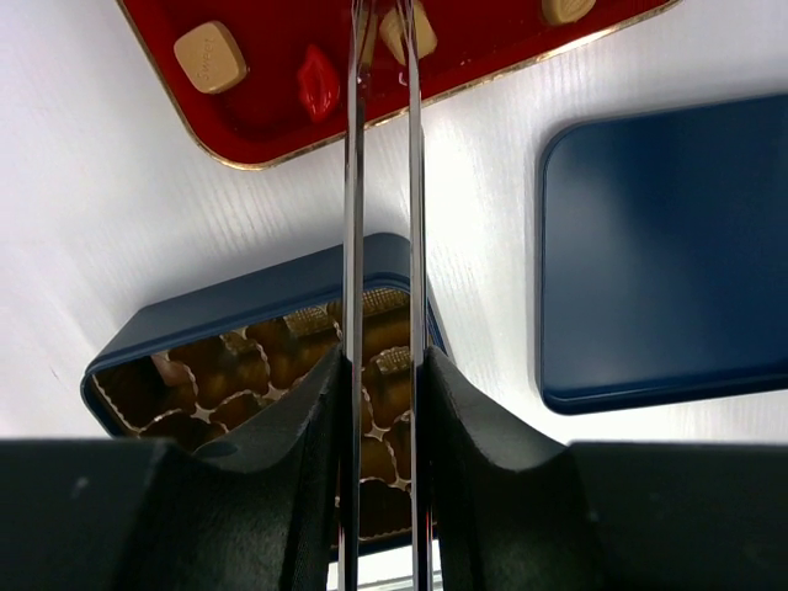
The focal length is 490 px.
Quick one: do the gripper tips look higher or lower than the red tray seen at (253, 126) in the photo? lower
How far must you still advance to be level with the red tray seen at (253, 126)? approx. 13.6 cm
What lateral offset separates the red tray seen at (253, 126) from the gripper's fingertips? left by 6.6 cm
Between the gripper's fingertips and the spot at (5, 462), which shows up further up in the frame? the gripper's fingertips
